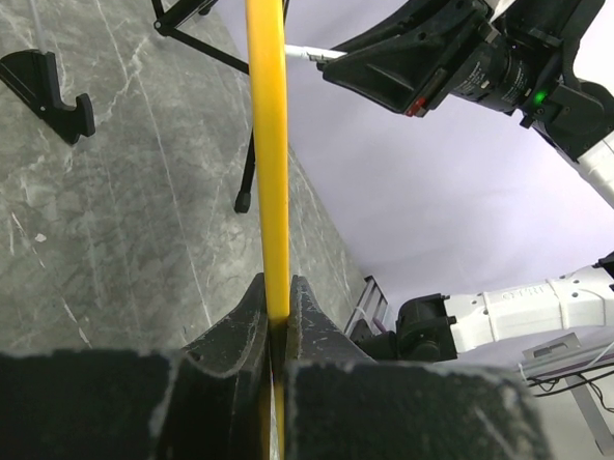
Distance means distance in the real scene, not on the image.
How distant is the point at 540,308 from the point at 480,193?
32.6 centimetres

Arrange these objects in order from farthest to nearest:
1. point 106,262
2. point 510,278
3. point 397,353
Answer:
point 510,278 → point 397,353 → point 106,262

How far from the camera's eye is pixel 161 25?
0.491 meters

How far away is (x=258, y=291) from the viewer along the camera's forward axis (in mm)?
119

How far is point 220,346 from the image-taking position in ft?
0.264

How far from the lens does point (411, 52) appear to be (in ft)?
1.053

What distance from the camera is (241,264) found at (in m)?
0.455

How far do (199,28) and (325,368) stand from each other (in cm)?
75.9

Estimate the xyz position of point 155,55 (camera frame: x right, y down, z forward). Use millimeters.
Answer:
(-189, -218, 504)

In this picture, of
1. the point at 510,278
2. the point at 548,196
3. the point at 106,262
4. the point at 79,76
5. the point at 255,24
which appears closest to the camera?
the point at 255,24

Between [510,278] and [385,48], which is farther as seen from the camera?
[510,278]

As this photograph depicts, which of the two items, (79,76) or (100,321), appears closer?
(100,321)

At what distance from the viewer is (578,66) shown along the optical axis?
0.636 metres

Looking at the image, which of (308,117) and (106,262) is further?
(308,117)

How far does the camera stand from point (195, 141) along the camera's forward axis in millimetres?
494

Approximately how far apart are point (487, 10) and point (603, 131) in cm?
17.5

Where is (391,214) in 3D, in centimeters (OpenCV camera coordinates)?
(16.9, -3.0, 81.7)

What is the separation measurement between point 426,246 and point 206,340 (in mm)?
773

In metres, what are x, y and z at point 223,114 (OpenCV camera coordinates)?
(-0.124, -0.171, 0.601)

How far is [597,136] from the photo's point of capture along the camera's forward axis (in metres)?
0.380

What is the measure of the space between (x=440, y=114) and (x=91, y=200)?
2.066 ft

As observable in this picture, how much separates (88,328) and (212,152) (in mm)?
305

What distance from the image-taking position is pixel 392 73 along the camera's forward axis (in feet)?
1.089
